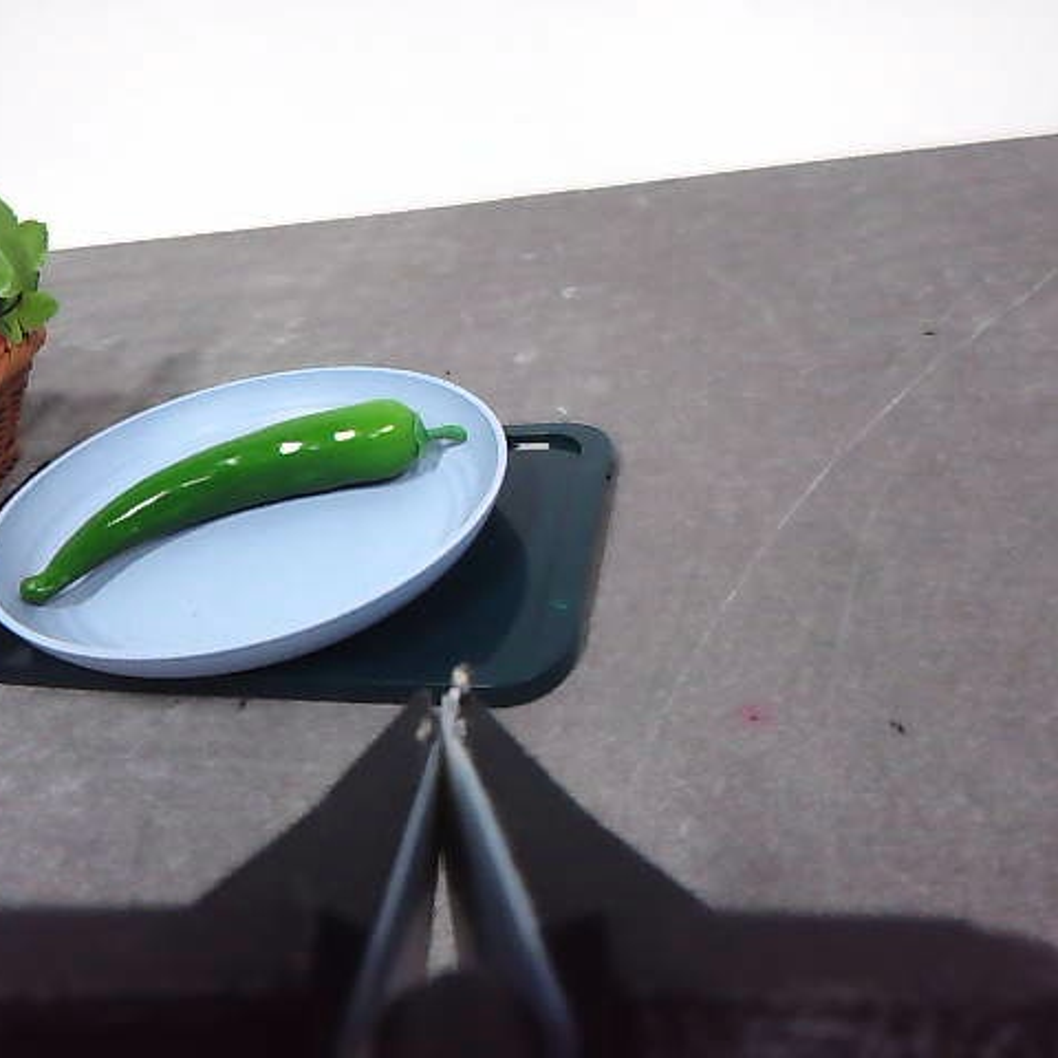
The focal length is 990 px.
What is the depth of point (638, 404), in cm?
43.9
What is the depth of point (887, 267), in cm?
51.0
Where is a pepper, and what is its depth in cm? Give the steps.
Pixel: (239, 488)
Endpoints: (60, 547), (420, 421)
Size in pixels = √((420 - 60)² + (547 - 421)²) = 381 px
Actual size ≈ 14.4 cm
Distance from the camera = focal length × actual size / size in pixels = 990 × 14.4 / 381 = 37.4 cm
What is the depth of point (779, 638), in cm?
30.5
